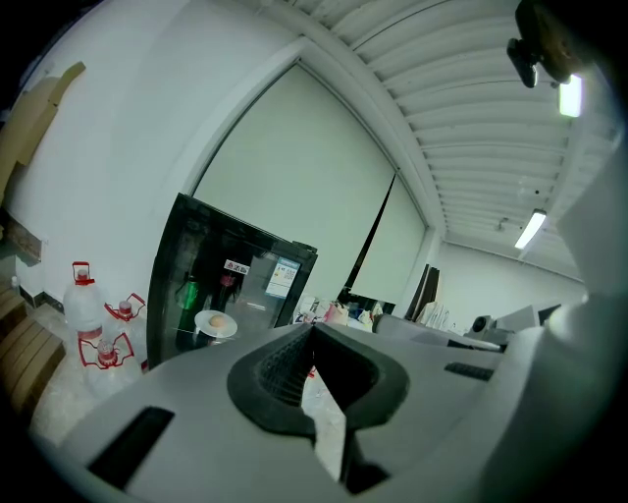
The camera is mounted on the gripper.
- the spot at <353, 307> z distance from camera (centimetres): 216.7
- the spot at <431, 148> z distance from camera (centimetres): 135.8
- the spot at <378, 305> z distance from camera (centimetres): 222.1
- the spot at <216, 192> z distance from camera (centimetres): 77.7
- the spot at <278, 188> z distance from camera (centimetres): 98.6
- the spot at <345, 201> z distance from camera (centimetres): 135.5
